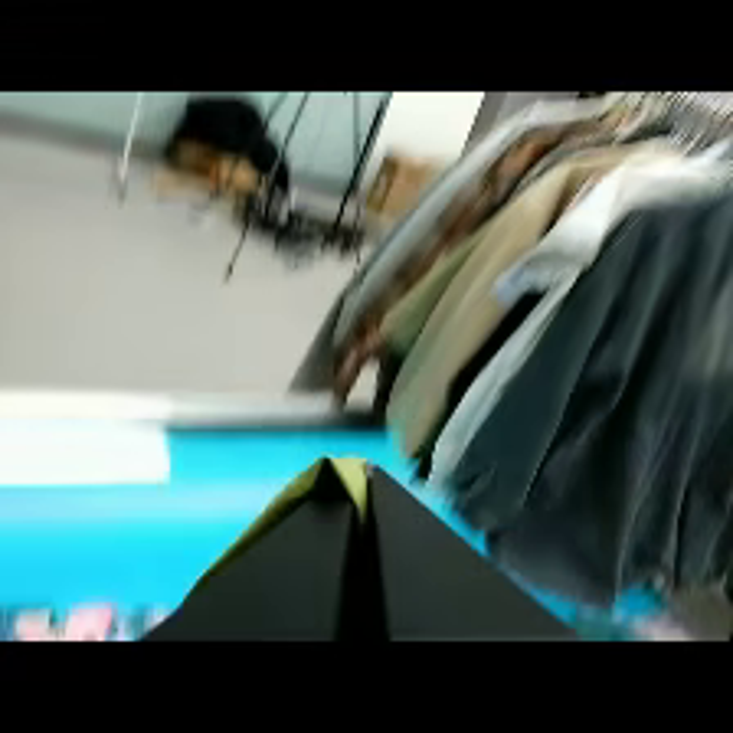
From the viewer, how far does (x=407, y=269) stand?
1539 mm

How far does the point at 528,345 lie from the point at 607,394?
0.14m

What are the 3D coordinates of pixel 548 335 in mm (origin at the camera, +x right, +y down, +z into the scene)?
(300, -64, 1143)

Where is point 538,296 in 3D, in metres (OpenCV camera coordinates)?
(0.300, -0.127, 1.201)

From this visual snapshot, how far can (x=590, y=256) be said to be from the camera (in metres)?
1.12

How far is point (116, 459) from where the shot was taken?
105.2cm

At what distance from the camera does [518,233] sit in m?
1.23

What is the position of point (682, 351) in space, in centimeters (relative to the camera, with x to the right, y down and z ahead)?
(52.1, -4.2, 120.4)

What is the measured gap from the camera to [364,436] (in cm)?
132.9

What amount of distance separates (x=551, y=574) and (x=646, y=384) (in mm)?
330

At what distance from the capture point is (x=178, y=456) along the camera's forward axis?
110.7 cm

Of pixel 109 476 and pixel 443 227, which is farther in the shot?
pixel 443 227

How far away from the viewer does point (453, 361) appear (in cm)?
124.0

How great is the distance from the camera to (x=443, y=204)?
1.47m

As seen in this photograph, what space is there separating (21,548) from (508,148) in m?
1.01

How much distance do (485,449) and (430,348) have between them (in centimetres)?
22.1

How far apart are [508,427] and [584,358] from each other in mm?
149

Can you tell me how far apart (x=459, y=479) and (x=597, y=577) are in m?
0.25

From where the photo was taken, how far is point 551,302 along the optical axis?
1.15 m
